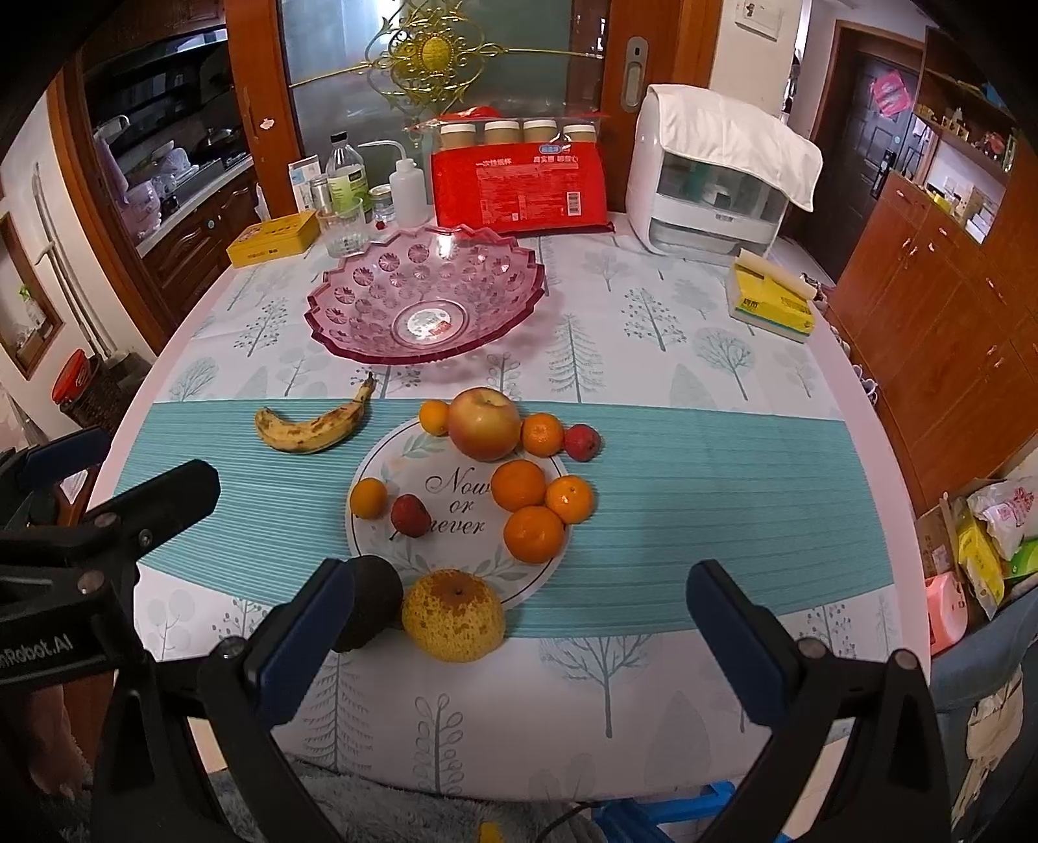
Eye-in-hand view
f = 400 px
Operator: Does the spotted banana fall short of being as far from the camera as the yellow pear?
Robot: no
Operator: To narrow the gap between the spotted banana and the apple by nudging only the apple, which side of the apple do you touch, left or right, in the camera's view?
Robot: right
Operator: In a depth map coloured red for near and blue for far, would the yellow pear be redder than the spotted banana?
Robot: yes
